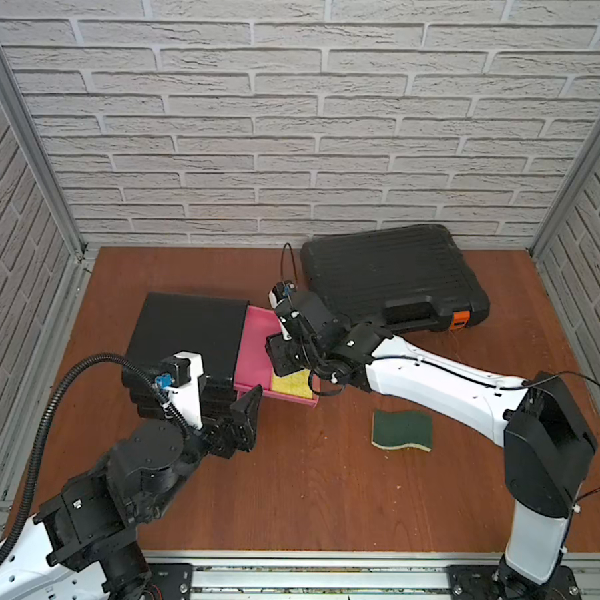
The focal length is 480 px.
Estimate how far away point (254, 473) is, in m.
0.88
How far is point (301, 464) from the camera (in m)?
0.89
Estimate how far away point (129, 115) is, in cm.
99.8
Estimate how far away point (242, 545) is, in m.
0.80
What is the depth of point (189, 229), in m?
1.23
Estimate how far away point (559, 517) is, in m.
0.49
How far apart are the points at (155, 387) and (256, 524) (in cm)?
39.9
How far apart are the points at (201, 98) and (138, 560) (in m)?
0.82
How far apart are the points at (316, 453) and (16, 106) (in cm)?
88.8
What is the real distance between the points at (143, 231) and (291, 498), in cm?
74.9
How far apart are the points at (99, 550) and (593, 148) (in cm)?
114.2
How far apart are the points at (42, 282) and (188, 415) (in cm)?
70.2
